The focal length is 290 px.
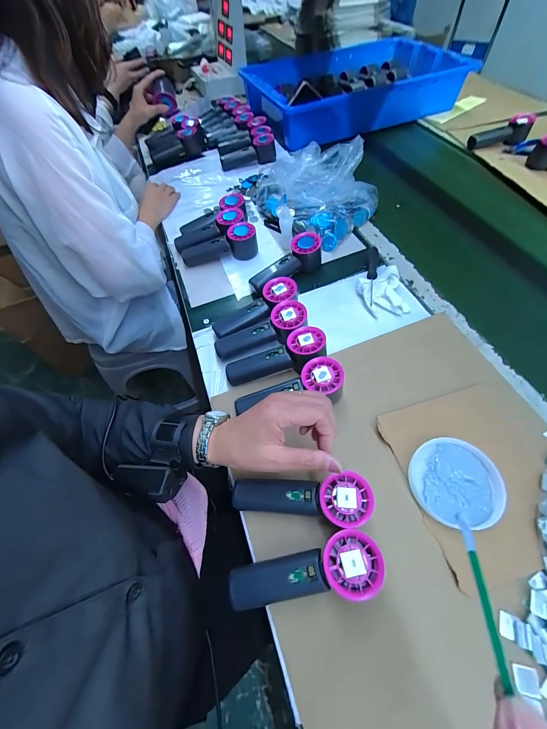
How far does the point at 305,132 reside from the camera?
88.5 cm

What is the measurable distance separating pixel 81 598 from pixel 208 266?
0.559 meters

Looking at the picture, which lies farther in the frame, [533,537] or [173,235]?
[173,235]

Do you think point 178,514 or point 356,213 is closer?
point 178,514

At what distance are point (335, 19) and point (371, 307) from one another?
146.2 cm

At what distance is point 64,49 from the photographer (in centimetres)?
43.7

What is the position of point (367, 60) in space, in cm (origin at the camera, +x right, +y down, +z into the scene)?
(33.6, -108.4, 103.6)

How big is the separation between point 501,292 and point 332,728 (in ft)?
2.314

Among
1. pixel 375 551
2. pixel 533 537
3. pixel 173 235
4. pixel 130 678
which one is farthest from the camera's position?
pixel 173 235

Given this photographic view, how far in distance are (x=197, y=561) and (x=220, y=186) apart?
0.863 metres

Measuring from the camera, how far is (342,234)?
62.1 centimetres

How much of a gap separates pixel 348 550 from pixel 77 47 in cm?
82.2

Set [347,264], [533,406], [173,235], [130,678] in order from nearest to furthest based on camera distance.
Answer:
[130,678] < [533,406] < [347,264] < [173,235]

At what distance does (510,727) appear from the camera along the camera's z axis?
143 millimetres

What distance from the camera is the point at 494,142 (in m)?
0.790

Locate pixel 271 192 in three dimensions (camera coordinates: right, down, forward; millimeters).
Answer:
(-4, -405, 685)

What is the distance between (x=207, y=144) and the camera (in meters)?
0.931

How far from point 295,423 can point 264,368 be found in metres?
0.167

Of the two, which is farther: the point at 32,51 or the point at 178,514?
the point at 32,51

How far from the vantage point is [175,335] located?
31.36 inches

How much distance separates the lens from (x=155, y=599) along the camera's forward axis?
217 millimetres

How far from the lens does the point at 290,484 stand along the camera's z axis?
13.42 inches

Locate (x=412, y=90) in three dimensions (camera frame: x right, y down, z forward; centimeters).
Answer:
(40.2, -79.1, 83.6)
